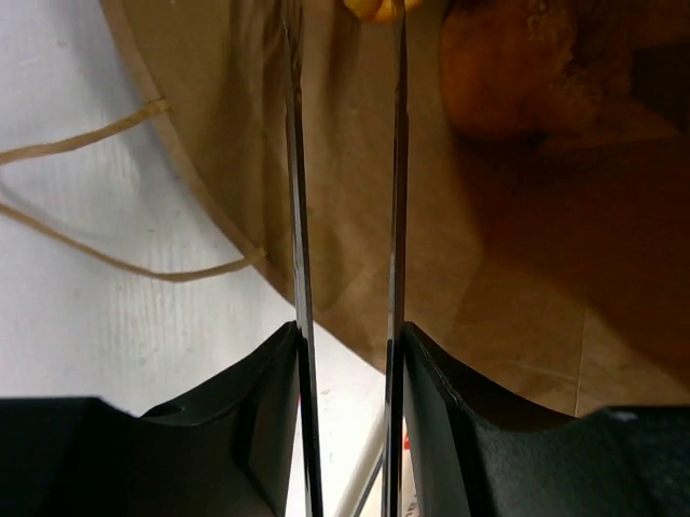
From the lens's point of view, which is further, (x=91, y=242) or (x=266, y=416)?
(x=91, y=242)

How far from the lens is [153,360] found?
0.743 feet

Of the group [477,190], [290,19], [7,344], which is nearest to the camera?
[7,344]

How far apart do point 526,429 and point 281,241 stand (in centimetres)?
20.7

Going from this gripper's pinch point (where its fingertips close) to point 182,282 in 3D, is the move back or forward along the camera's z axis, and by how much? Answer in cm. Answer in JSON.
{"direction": "forward", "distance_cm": 7.6}

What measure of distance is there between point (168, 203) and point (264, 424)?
160 mm

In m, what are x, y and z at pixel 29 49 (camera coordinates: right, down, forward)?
(-0.127, -0.085, 0.164)

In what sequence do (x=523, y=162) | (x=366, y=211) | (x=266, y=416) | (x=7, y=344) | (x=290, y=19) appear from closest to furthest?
(x=266, y=416) < (x=7, y=344) < (x=290, y=19) < (x=366, y=211) < (x=523, y=162)

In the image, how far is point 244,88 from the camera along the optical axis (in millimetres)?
217

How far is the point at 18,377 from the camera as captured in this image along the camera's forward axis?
0.190 m

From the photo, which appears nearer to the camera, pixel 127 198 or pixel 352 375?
pixel 127 198

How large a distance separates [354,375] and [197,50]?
0.238 meters

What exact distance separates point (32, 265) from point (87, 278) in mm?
22

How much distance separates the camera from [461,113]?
0.964ft

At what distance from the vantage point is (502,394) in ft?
0.279

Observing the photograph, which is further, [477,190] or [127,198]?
[477,190]

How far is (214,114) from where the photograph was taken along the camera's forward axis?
212mm

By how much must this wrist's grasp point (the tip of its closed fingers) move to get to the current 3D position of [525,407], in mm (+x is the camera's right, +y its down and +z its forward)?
(33, 8, -73)

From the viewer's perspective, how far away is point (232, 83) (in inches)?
8.39

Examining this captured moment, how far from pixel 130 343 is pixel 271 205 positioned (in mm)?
104

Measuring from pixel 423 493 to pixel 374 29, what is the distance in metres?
0.248

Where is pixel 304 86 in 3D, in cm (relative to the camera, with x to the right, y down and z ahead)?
(-2.7, -10.0, 23.7)

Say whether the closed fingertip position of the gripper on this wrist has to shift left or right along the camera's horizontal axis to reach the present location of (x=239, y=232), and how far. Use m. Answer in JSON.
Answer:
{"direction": "left", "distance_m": 0.062}

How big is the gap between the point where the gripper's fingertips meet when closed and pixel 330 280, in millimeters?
120

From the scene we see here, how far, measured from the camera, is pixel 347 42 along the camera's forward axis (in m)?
0.244

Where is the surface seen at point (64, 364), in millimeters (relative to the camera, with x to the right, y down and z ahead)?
(-138, 47, 200)

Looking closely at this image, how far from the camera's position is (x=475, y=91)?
10.94 inches
